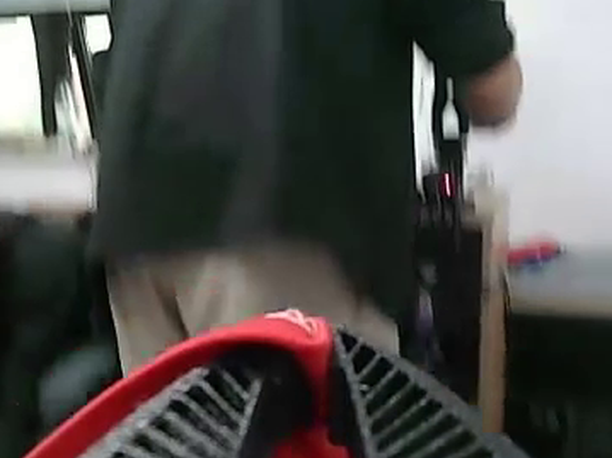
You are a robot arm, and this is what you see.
Which one is closer to the lens, the spot at pixel (479,206) or the spot at pixel (174,89), in this image?
A. the spot at pixel (174,89) B. the spot at pixel (479,206)
A.

Which of these two is further from the camera: the spot at pixel (519,5), the spot at pixel (162,191)?
A. the spot at pixel (162,191) B. the spot at pixel (519,5)
B.

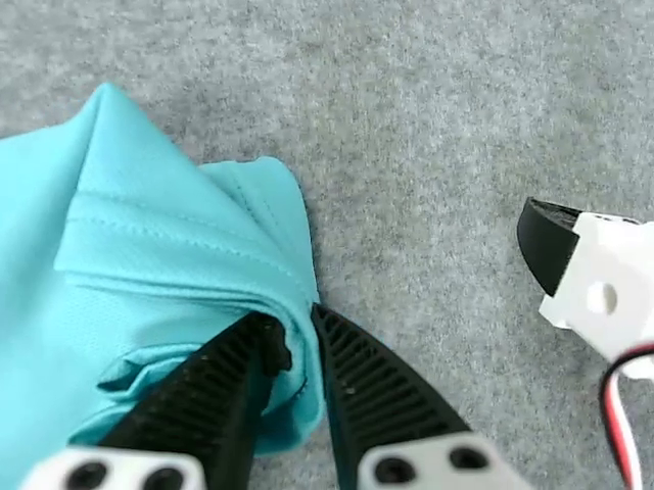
Which one is closer to the lens, the spot at pixel (625,100) or the teal shirt seen at (143,255), in this image?
A. the teal shirt seen at (143,255) B. the spot at pixel (625,100)
A.

Which of these two is further from the camera: the spot at pixel (202,100), the spot at pixel (465,31)?
A. the spot at pixel (202,100) B. the spot at pixel (465,31)
B.

